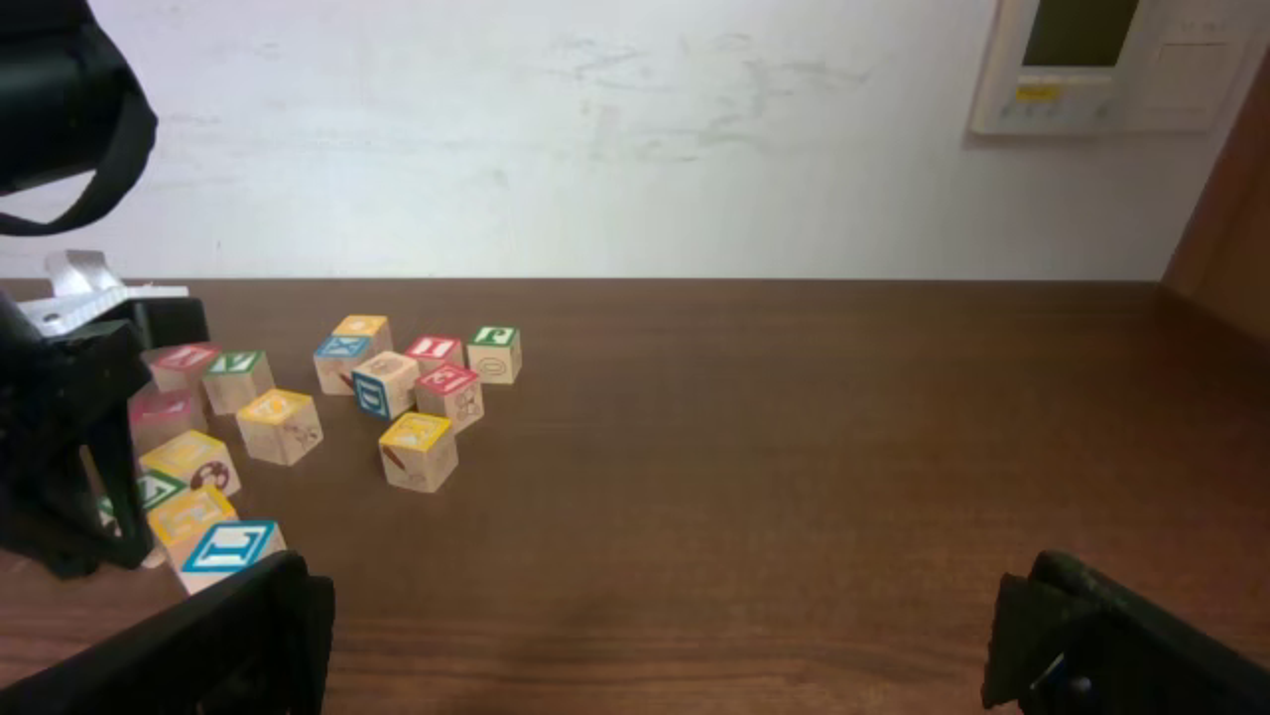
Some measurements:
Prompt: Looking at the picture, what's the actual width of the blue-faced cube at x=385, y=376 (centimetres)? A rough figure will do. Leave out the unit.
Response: 4

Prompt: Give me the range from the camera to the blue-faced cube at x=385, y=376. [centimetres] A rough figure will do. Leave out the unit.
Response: 41

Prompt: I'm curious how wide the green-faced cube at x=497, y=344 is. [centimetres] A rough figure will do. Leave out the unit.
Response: 4

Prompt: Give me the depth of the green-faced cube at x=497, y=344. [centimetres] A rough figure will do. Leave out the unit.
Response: 45

